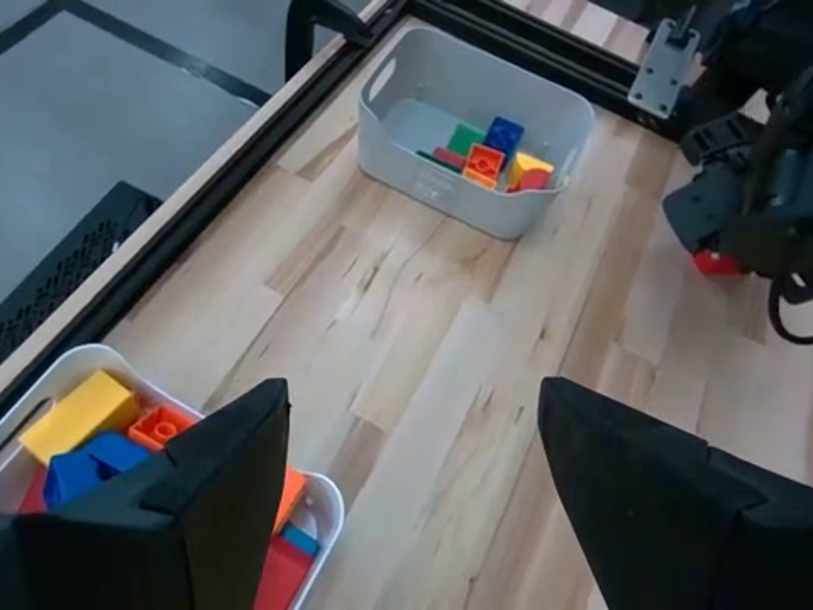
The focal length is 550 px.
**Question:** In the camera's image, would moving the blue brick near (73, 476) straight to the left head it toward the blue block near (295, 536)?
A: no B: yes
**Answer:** A

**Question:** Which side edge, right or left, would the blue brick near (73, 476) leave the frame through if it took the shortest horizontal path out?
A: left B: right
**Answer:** A

